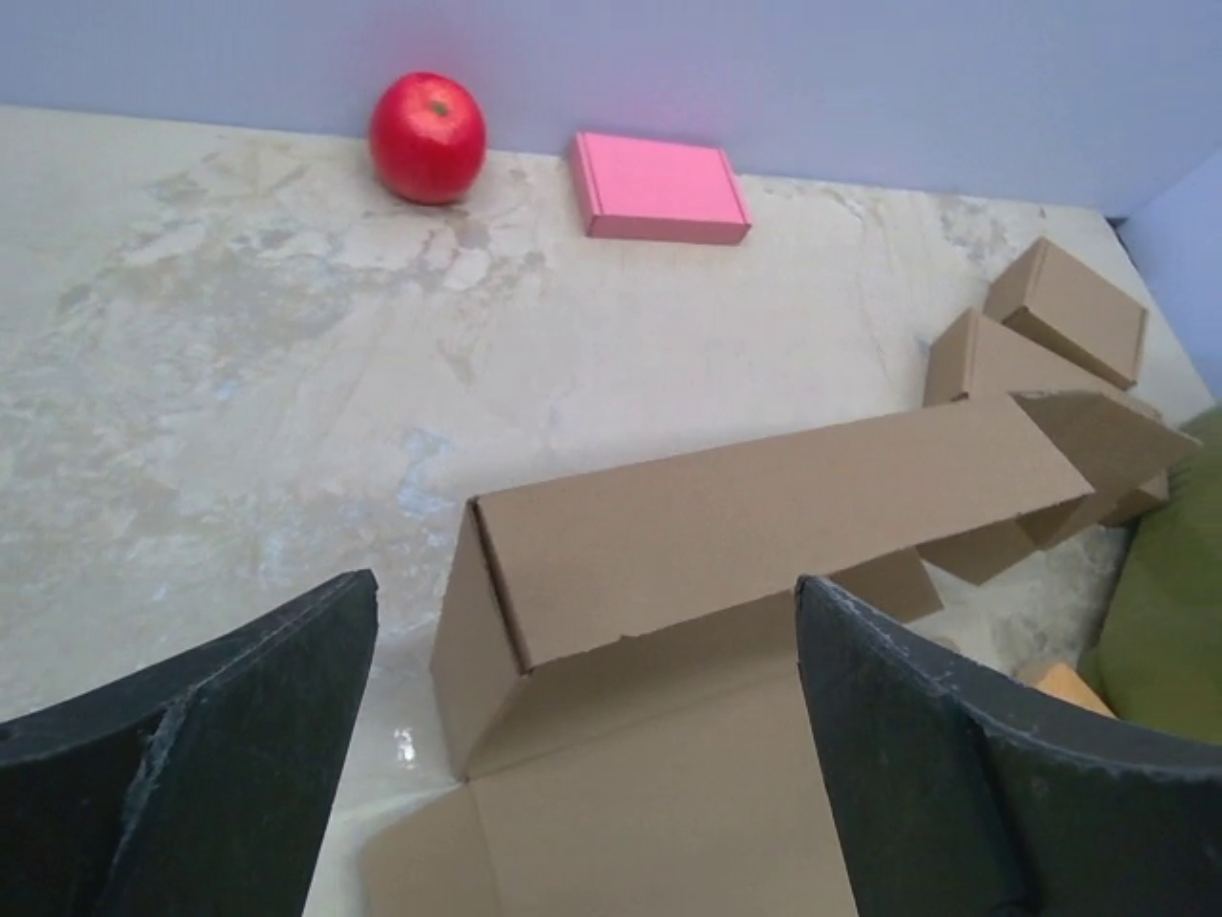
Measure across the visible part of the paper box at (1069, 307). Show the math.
Physical size ~ 12.3 cm
Edges: (1007, 271), (1140, 349)
Size in the image = sqrt((1140 - 1007)**2 + (349 - 271)**2) = 154 px
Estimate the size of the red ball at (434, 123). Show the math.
Physical size ~ 7.7 cm
Edges: (400, 193), (455, 83)
Size in the image = sqrt((455 - 400)**2 + (193 - 83)**2) = 123 px
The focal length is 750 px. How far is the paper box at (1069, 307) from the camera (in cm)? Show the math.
Depth = focal length * physical size / size in the image = 750 * 12.3 / 154 = 59.9 cm
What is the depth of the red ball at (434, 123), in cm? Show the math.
Depth = focal length * physical size / size in the image = 750 * 7.7 / 123 = 47.0 cm
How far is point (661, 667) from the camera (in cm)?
42.2
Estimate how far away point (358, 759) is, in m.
0.355
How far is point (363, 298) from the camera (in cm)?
46.7
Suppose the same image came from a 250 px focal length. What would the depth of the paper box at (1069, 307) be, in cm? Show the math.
Depth = focal length * physical size / size in the image = 250 * 12.3 / 154 = 20.0 cm
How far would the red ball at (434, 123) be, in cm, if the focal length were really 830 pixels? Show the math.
Depth = focal length * physical size / size in the image = 830 * 7.7 / 123 = 52.0 cm
